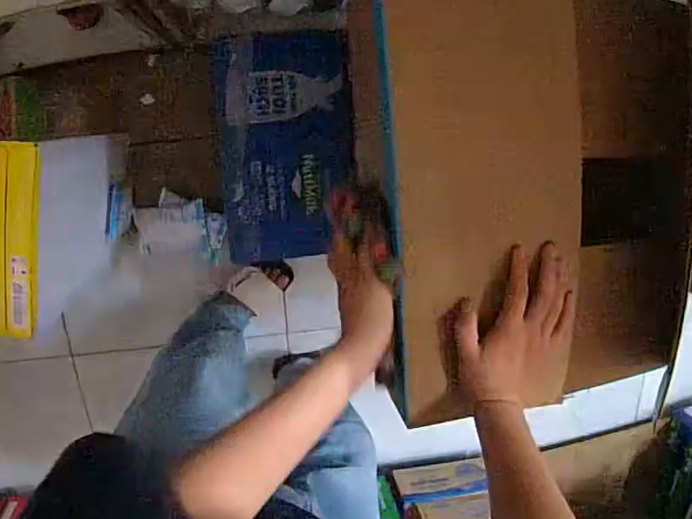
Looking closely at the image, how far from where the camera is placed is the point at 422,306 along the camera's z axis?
0.442 m

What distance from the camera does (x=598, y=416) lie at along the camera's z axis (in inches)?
51.27

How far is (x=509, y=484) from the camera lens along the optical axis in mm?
361

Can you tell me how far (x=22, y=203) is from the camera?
0.562m

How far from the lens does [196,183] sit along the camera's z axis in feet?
3.068

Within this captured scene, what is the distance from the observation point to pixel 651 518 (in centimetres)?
127.1

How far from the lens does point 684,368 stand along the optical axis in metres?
1.389

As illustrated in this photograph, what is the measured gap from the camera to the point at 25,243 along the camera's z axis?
576mm

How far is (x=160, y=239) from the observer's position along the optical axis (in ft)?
3.230
